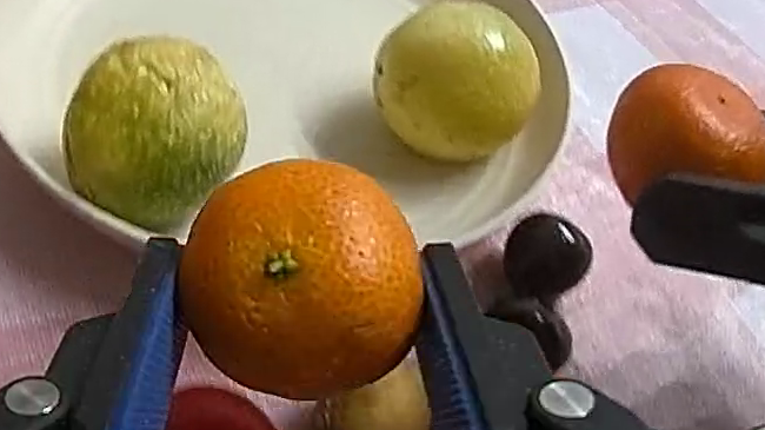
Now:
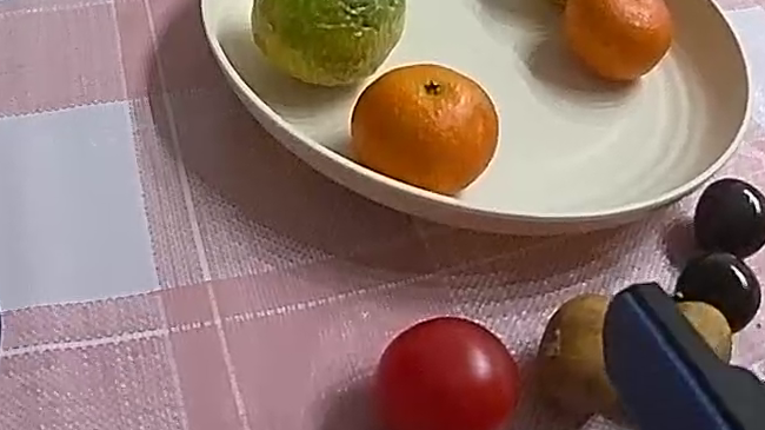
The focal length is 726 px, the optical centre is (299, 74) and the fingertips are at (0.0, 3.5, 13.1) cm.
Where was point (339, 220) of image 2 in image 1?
[108, 267]
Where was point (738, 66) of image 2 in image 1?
[560, 80]
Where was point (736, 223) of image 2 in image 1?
[548, 260]
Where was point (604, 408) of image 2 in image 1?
out of view
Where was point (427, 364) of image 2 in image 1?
out of view
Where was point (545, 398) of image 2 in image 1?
out of view
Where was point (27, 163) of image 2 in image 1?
out of view
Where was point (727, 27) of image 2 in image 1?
[552, 36]
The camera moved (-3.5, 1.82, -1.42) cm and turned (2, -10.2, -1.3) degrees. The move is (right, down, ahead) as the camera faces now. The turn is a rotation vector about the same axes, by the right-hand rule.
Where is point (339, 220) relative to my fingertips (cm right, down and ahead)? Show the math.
Match in image 1: (108, 267)
Lens distortion: too large to triangulate
Depth ~ 23.8 cm
Right of the camera = (x - centre x) * depth / focal length = (339 - 299) * 23.8 / 726 = 1.3 cm
Down from the camera = (y - centre y) * depth / focal length = (220 - 74) * 23.8 / 726 = 4.8 cm
From the fingertips = (right, down, depth) - fingertips = (1.3, 4.8, 23.8) - (0.0, 3.5, 13.1) = (1.3, 1.3, 10.7) cm
Between the fingers? no
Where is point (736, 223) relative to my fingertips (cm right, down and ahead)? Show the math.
Match in image 1: (548, 260)
Lens distortion: too large to triangulate
Depth ~ 21.4 cm
Right of the camera ~ 15.1 cm
Down from the camera ~ 5.2 cm
From the fingertips = (right, down, depth) - fingertips = (15.1, 5.2, 21.4) - (0.0, 3.5, 13.1) = (15.1, 1.7, 8.3) cm
Between the fingers? no
